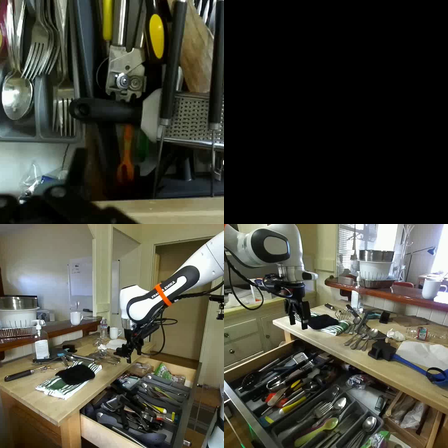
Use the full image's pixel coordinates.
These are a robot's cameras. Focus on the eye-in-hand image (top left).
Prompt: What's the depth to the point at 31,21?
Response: 45.0 cm

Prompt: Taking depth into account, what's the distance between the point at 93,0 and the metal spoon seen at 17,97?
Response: 16.3 cm

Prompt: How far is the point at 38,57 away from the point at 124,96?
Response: 13.1 cm

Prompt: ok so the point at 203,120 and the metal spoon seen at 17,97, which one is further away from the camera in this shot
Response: the metal spoon seen at 17,97

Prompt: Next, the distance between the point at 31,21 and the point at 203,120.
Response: 26.2 cm

